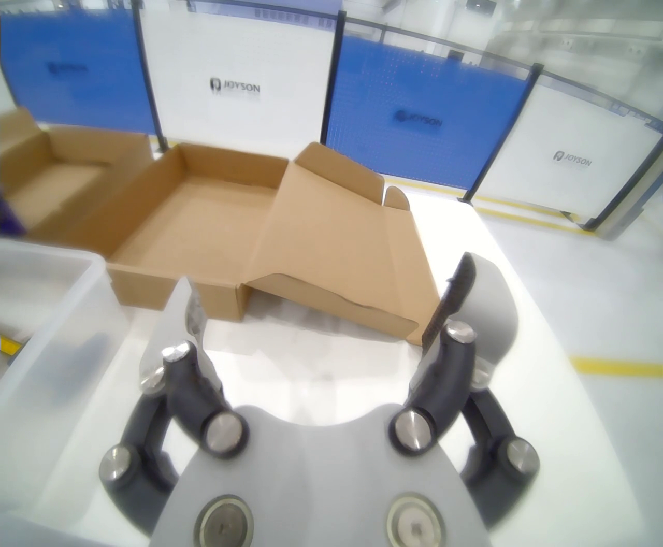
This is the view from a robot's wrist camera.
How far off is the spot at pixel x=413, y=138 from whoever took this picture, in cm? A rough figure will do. 211 centimeters
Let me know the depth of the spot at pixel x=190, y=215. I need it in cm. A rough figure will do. 42 centimeters
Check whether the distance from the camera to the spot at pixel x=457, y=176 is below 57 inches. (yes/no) no
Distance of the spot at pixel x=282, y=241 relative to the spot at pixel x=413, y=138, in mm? 2242 millimeters
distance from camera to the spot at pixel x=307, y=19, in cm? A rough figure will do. 162 centimeters
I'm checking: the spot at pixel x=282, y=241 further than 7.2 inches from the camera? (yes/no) yes
